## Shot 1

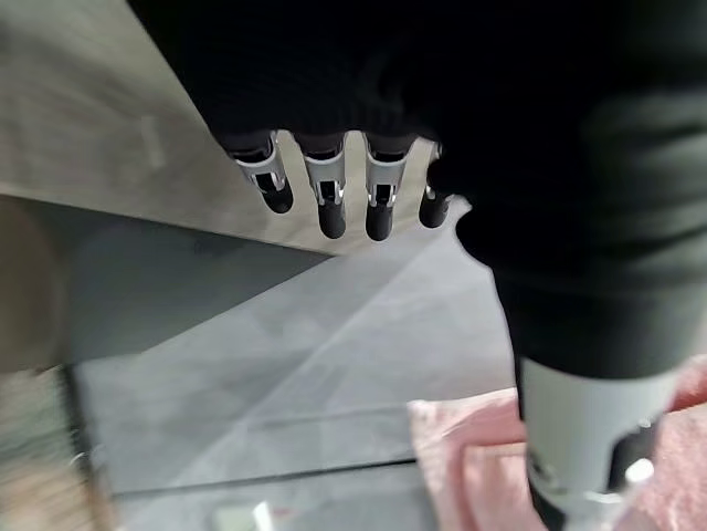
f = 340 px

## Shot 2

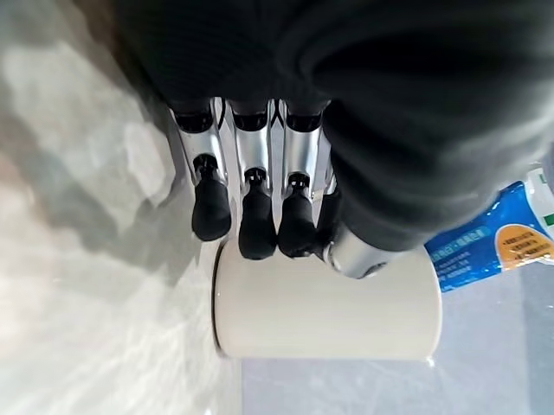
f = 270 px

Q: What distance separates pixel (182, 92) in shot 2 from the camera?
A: Looks like 8.7cm.
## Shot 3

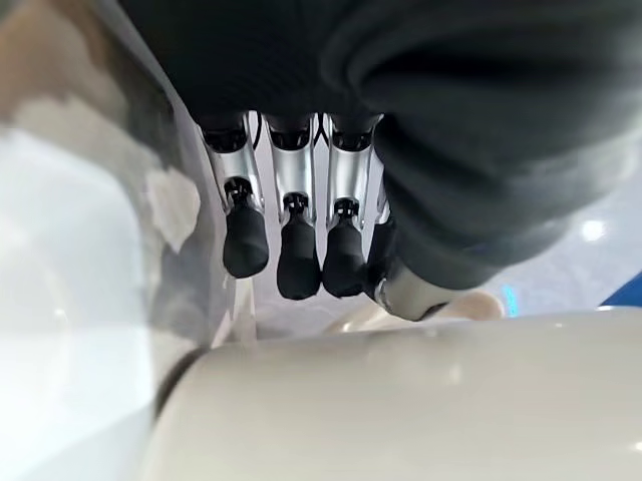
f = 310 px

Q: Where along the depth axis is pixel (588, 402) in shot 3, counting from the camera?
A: About 7.3cm from the camera.
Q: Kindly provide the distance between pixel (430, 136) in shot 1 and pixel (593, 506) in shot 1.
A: I get 10.8cm.
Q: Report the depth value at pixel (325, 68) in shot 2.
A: Maybe 5.5cm.
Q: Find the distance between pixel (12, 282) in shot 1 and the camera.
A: About 17.0cm from the camera.
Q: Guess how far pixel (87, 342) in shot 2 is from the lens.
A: Maybe 6.7cm.
